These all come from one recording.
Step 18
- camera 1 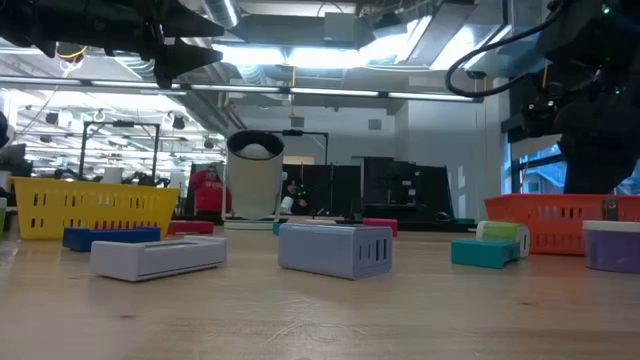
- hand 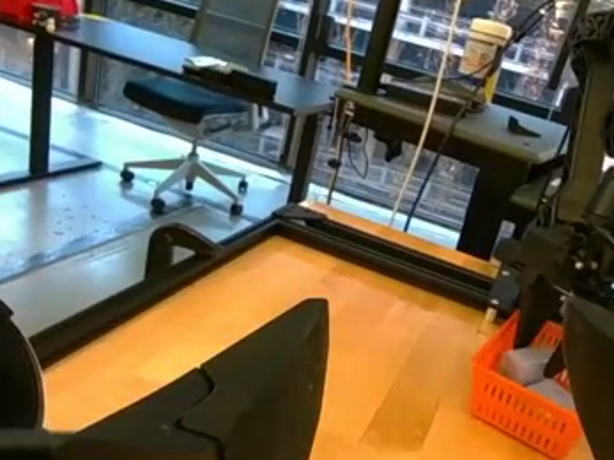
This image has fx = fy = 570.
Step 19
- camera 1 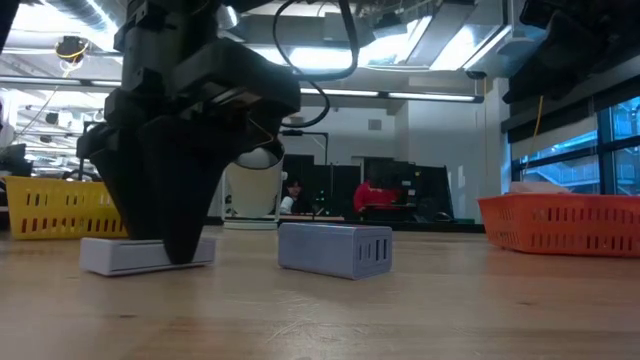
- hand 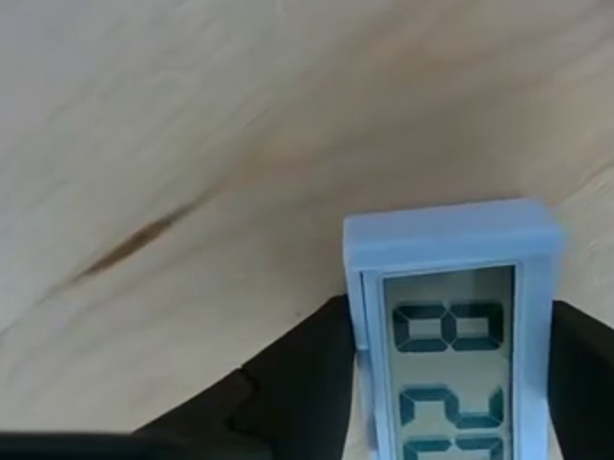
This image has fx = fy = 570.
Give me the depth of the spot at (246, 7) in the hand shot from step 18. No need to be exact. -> about 10 feet
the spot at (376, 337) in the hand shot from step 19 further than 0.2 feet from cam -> yes
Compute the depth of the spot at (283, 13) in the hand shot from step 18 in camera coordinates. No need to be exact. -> about 11 feet
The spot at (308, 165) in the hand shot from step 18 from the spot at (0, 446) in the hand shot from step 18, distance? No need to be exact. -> about 8 feet
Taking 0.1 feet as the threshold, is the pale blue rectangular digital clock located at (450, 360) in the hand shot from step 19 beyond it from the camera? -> yes
